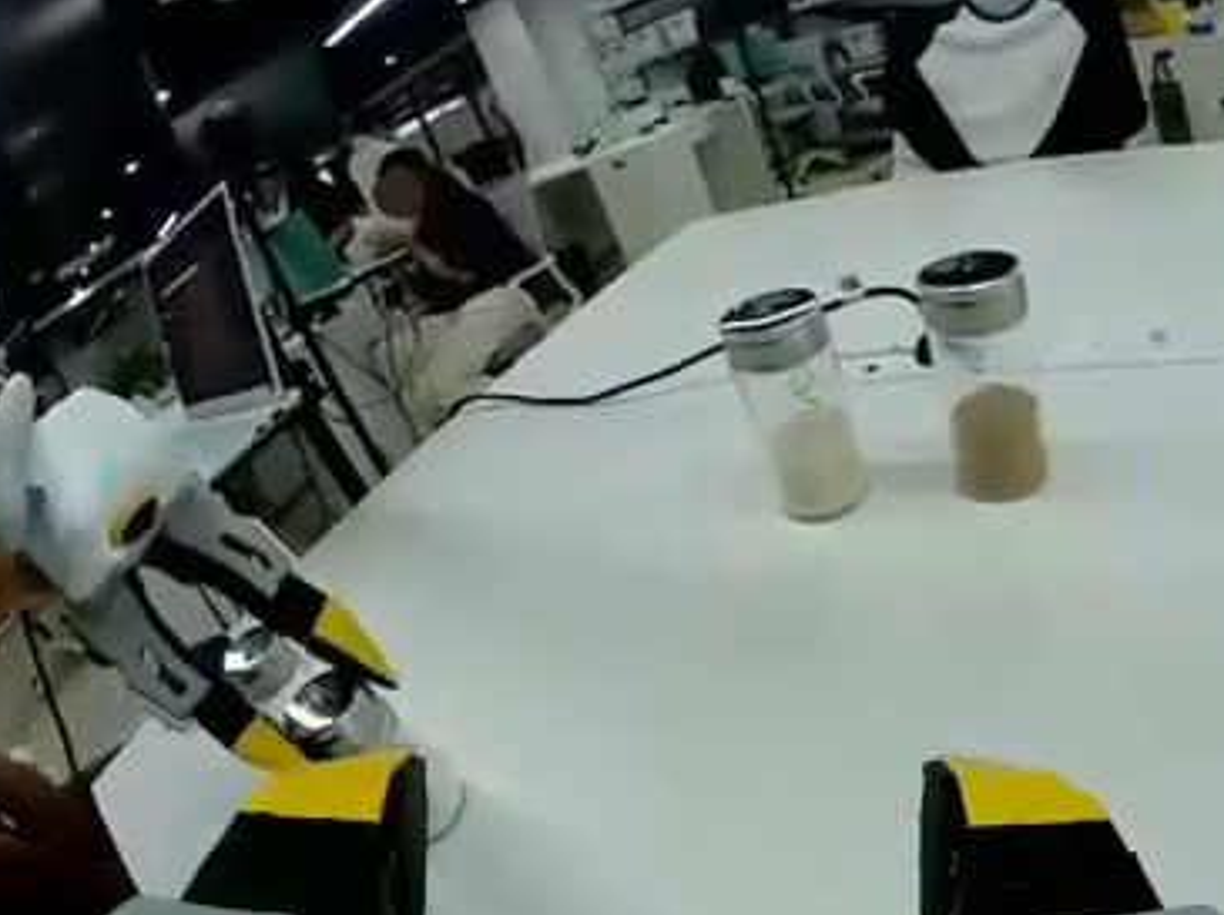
If a strip of tape covers one side edge of the picture far enough to hide the seasoning bottle at (772, 333) but not the black-and-silver lid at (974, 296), which edge is it on: left or right?
left
In a copy of this image mirrored top-to-bottom, is the black-and-silver lid to the left or right of the seasoning bottle at (772, 333)?
right
